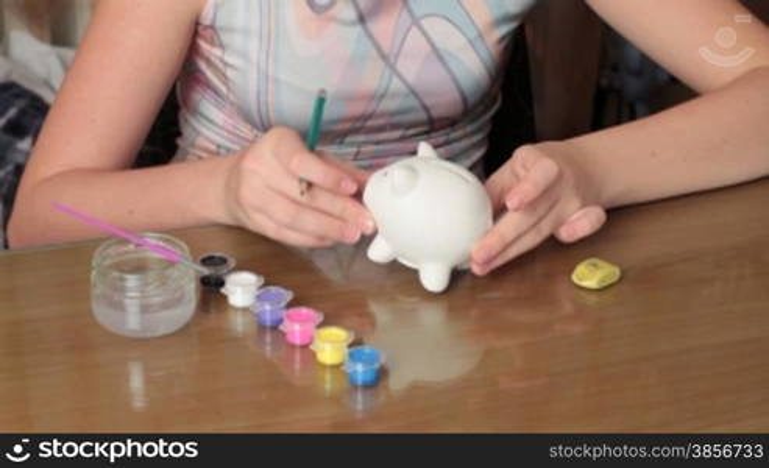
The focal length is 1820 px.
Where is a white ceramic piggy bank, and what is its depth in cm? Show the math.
Pixel: (426, 216)
Edge pixels: (411, 158), (445, 287)
Span in the image = √((445 - 411)² + (287 - 158)²) = 133 px
Real span ≈ 8.8 cm
Depth = focal length · real span / span in the image = 1820 · 8.8 / 133 = 120.4 cm
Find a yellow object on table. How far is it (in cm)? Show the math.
Pixel: (596, 273)
Edge pixels: (571, 275), (621, 272)
Span in the image = √((621 - 571)² + (275 - 272)²) = 50 px
Real span ≈ 3.4 cm
Depth = focal length · real span / span in the image = 1820 · 3.4 / 50 = 123.8 cm
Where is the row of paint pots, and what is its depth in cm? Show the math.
Pixel: (303, 326)
Edge pixels: (225, 278), (378, 375)
Span in the image = √((378 - 225)² + (375 - 278)²) = 181 px
Real span ≈ 11.5 cm
Depth = focal length · real span / span in the image = 1820 · 11.5 / 181 = 115.6 cm
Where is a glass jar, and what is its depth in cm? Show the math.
Pixel: (142, 287)
Edge pixels: (91, 273), (197, 303)
Span in the image = √((197 - 91)² + (303 - 273)²) = 110 px
Real span ≈ 7.1 cm
Depth = focal length · real span / span in the image = 1820 · 7.1 / 110 = 117.5 cm
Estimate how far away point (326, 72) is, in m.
1.445
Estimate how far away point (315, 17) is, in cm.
142.2
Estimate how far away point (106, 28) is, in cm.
137.3
